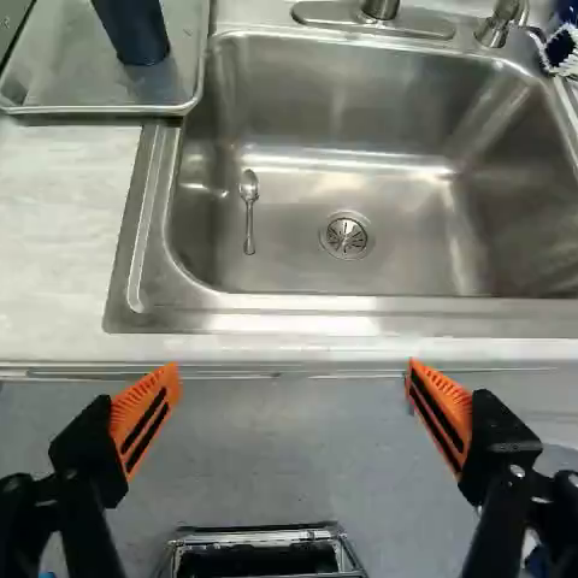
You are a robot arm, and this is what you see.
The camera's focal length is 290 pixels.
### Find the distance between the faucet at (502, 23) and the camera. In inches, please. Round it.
16

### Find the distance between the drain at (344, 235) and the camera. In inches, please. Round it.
22

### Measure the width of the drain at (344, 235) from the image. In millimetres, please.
92

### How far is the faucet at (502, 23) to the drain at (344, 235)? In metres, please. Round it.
0.39

